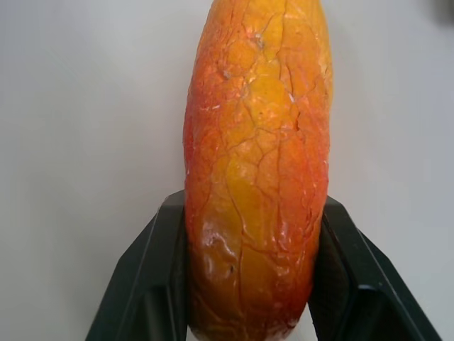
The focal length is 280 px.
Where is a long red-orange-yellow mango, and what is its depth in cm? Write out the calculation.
Location: (256, 134)
Opposite edges: (186, 170), (328, 170)
Span in pixels = 328 - 186 = 142 px
Physical span ≈ 3.3 cm
Depth = focal length * physical span / span in pixels = 280 * 3.3 / 142 = 6.5 cm
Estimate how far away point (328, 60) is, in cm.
7.1
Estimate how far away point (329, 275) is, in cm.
6.2
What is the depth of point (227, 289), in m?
0.060
